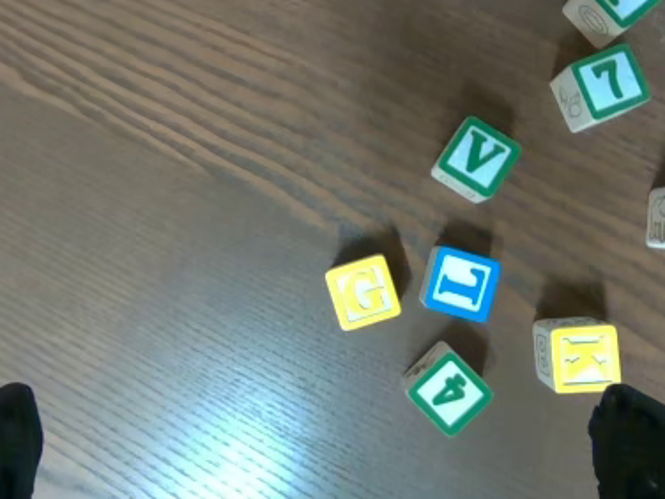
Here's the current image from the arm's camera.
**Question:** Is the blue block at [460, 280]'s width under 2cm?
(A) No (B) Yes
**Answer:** (A)

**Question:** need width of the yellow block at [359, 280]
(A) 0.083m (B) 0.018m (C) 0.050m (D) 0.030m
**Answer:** (D)

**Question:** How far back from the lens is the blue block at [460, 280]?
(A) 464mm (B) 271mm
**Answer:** (B)

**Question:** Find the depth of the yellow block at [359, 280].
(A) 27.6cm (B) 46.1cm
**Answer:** (A)

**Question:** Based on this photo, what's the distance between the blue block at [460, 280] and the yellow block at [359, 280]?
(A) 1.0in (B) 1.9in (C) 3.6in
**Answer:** (B)

